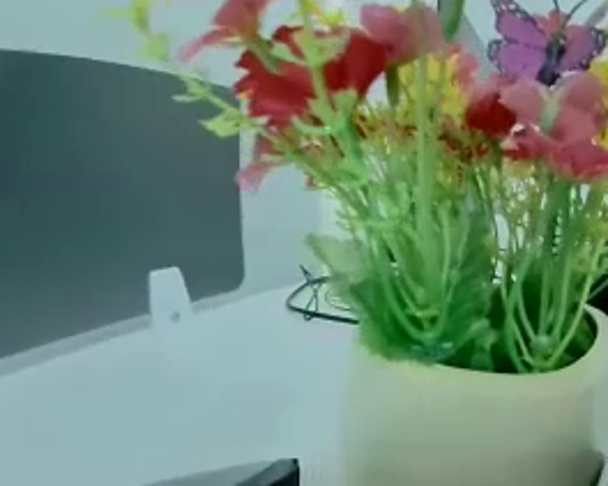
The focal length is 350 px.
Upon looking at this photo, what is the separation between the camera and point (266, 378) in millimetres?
260

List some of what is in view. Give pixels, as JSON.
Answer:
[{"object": "cream pot", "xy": [473, 452]}]

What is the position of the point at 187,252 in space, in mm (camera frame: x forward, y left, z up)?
(411, 128, -8)

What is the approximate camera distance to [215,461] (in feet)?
0.57

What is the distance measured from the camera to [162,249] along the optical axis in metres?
0.39

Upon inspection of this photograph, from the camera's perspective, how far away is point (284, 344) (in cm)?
31.7

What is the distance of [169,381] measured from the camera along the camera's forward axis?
0.27m

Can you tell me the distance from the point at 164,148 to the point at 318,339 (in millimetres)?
253

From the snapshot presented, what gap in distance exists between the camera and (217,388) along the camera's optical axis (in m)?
0.25

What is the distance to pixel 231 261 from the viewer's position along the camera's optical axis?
1.476ft

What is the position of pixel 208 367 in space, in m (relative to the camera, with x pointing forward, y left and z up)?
(0.285, 0.080, -0.095)

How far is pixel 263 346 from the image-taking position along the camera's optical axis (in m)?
0.32
